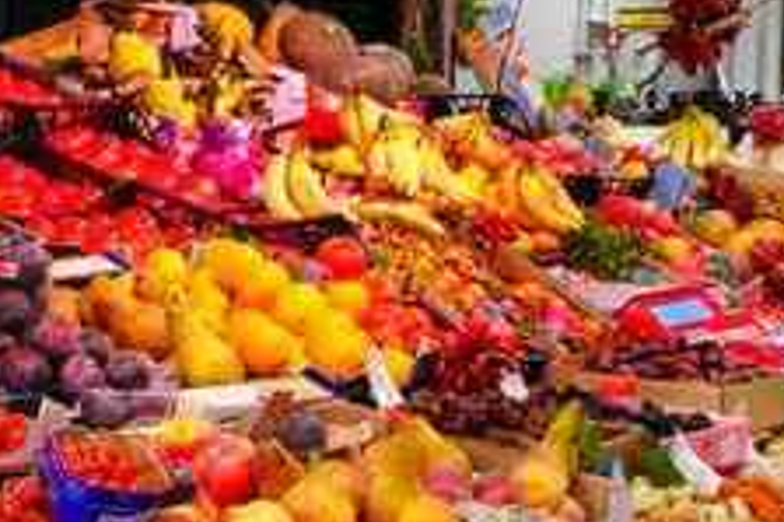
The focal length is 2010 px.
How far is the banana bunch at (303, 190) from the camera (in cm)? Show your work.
Opposite edges: (263, 202), (342, 202)
Real span ≈ 25.1 cm
Span in the image = 342 − 263 = 79 px
Depth = focal length × real span / span in the image = 2010 × 25.1 / 79 = 638.6 cm
